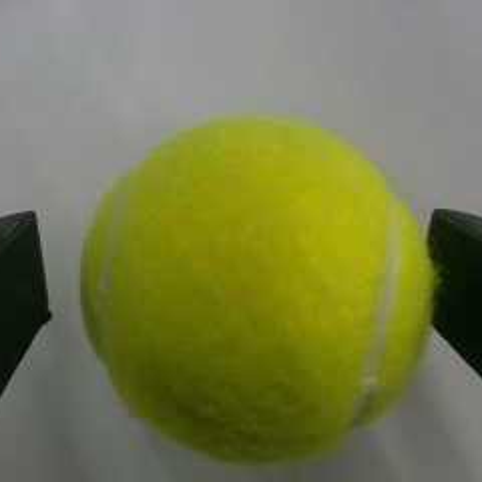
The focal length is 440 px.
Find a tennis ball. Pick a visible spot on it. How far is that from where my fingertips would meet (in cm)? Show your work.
Where the fingertips would meet: at (234, 266), depth ≈ 11.2 cm
Tennis ball: at (258, 276), depth ≈ 6.7 cm
Ahead = object depth - fingertip depth = 6.7 - 11.2 = -4.5 cm
Right of the fingertips ≈ 0.0 cm
Down from the fingertips ≈ -0.1 cm
Total distance = sqrt(ahead^2 + right^2 + down^2) = sqrt((-4.5)^2 + 0.0^2 + (-0.1)^2) = 4.5 cm
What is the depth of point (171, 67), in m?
0.136
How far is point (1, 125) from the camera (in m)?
0.136
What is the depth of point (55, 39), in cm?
13.9
